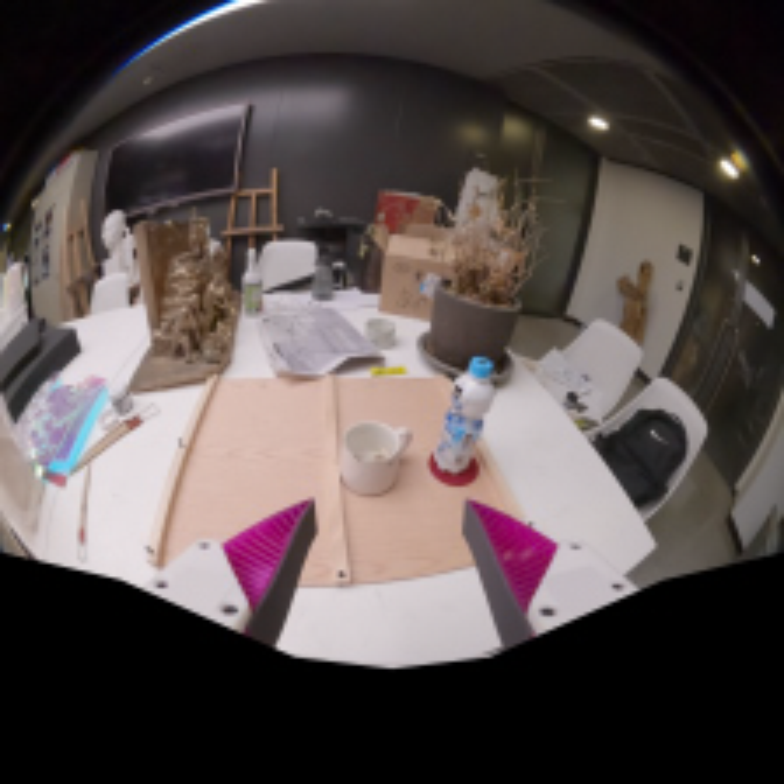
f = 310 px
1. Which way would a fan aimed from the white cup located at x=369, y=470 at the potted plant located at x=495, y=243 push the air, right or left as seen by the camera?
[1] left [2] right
2
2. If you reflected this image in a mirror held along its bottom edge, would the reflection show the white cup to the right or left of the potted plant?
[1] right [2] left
2
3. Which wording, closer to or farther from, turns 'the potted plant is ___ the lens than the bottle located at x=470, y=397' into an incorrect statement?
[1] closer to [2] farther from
1
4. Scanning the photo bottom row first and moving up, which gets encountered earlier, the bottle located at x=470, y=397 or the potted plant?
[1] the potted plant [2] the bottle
2
